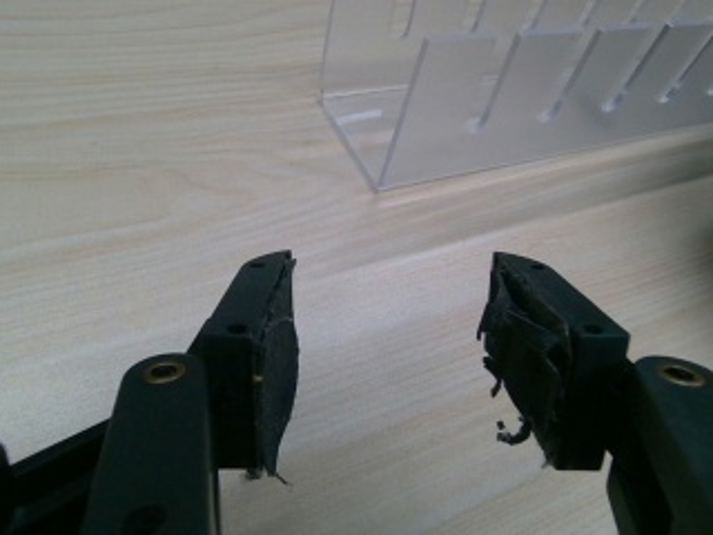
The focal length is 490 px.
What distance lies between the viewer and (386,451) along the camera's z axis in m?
0.144

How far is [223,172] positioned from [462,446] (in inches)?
5.40

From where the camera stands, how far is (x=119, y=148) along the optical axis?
194 millimetres

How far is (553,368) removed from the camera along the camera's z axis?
0.078 m

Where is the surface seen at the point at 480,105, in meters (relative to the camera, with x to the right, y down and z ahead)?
(0.048, -0.063, 0.190)

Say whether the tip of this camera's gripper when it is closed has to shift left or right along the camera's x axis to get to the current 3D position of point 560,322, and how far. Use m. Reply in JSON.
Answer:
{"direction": "right", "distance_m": 0.025}

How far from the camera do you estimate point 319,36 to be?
0.273 meters

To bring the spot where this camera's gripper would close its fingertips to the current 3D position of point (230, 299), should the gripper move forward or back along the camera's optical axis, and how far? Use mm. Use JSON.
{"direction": "back", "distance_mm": 29}

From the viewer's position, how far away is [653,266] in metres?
0.215

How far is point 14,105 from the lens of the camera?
197mm

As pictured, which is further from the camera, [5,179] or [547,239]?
[547,239]

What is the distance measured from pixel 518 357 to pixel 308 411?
7.6cm

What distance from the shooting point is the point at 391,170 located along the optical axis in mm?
199

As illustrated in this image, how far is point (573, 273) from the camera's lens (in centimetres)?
20.3

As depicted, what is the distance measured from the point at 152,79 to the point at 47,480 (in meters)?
0.206

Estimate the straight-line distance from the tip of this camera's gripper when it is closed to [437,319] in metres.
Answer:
0.066

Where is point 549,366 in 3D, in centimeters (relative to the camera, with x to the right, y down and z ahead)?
(3.1, 1.6, 7.9)

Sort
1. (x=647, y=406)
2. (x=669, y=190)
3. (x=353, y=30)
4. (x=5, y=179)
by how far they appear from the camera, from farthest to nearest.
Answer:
(x=669, y=190) → (x=353, y=30) → (x=5, y=179) → (x=647, y=406)

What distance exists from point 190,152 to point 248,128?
0.098 ft

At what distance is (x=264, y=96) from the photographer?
0.232m

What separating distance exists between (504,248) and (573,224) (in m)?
0.043

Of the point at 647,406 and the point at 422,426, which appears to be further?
the point at 422,426

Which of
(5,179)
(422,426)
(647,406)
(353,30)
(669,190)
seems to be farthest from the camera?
(669,190)

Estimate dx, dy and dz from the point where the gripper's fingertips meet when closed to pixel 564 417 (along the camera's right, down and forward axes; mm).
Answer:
(25, 17, -36)

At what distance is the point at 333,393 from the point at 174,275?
68mm

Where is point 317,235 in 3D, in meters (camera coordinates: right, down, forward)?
(-0.015, -0.013, 0.188)

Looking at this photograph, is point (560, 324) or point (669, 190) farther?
point (669, 190)
